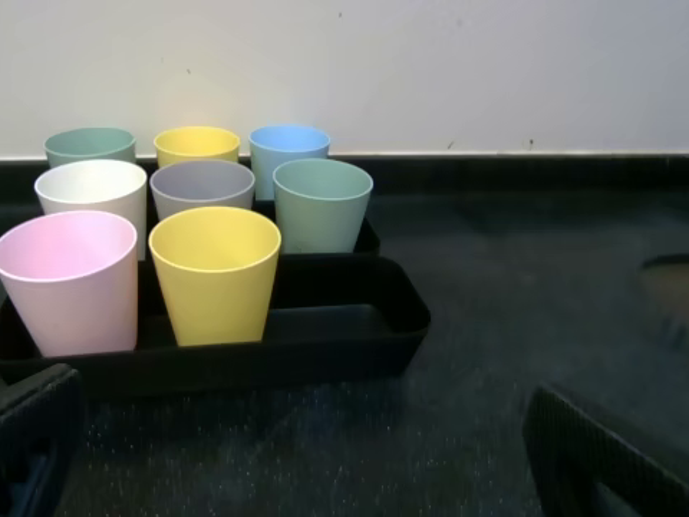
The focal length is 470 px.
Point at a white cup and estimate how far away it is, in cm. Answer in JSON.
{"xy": [99, 185], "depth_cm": 35.3}
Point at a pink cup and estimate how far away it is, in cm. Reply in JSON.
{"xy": [65, 257], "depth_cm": 28.5}
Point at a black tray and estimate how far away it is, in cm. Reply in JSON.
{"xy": [349, 316], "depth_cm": 34.6}
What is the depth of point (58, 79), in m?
0.422
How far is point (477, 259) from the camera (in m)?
0.427
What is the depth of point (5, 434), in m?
0.078
